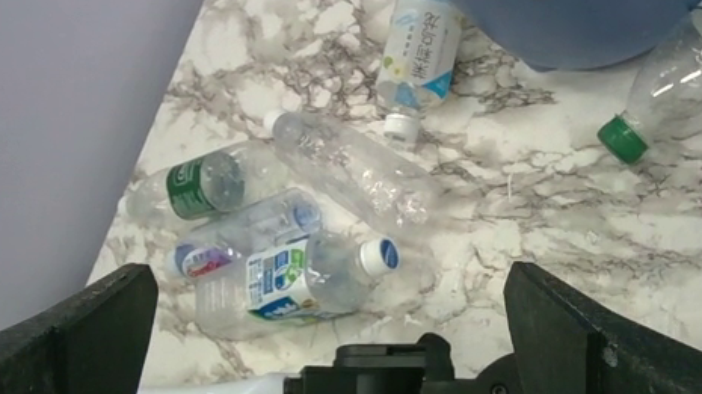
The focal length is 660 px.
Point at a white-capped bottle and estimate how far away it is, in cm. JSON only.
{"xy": [305, 280], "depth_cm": 53.0}
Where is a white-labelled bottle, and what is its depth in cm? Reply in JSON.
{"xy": [278, 219], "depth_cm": 59.7}
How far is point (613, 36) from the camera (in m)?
0.44
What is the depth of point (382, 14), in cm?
67.3
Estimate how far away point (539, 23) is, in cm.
42.3
